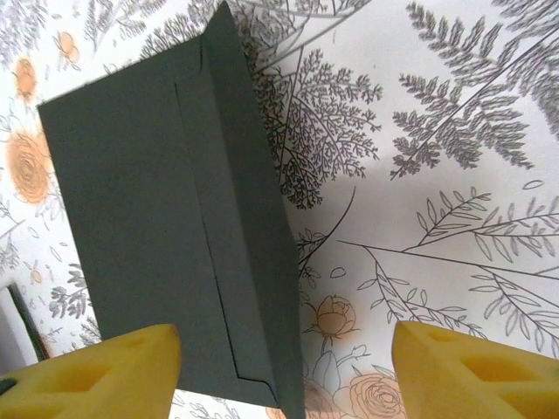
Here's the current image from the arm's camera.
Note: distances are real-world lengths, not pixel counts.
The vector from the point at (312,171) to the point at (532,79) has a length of 7 cm.
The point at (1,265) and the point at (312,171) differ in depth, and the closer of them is the point at (312,171).
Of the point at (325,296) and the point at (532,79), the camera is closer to the point at (532,79).
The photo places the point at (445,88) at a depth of 11 cm.
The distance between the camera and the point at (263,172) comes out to 13 cm.
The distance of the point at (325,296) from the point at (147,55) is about 13 cm.
